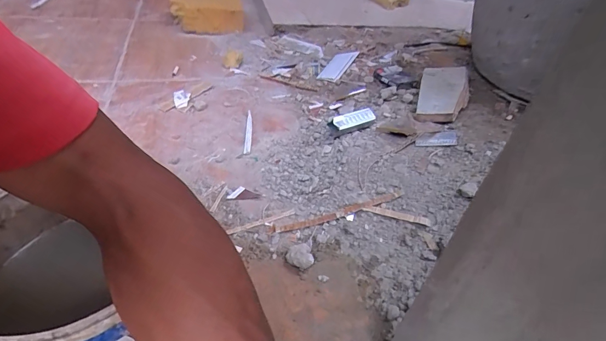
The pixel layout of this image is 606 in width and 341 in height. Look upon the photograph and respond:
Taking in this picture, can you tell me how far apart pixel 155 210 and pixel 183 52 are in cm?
80.5

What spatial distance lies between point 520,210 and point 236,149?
0.55 metres

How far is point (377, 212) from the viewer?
0.55m

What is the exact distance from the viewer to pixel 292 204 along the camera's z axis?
586 millimetres

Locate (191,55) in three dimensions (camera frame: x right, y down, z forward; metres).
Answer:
(-0.284, -0.292, 0.903)

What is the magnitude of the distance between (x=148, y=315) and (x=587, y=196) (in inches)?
9.21

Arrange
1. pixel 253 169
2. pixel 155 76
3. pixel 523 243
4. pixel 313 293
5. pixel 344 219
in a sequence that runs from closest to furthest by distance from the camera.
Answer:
pixel 523 243
pixel 313 293
pixel 344 219
pixel 253 169
pixel 155 76

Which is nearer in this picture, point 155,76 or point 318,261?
point 318,261

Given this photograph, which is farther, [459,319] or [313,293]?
[313,293]

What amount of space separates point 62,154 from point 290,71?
745 mm

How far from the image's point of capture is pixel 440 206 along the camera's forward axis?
553 millimetres

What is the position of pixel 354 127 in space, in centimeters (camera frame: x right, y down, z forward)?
(9.8, -8.2, 67.4)

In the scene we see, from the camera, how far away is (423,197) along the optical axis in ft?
1.83

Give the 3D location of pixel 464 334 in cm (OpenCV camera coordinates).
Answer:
(10.2, 10.3, 22.3)

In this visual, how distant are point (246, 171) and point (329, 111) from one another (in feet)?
0.83

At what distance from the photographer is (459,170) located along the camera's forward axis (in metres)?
0.58

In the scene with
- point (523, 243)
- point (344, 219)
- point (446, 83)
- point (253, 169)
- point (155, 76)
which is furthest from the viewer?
point (155, 76)

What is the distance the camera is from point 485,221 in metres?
0.20

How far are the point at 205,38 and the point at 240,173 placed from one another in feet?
1.74

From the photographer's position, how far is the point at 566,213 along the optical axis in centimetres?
15.2

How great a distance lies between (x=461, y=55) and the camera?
3.038 ft

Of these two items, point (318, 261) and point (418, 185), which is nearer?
point (318, 261)

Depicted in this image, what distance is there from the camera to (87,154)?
0.669ft
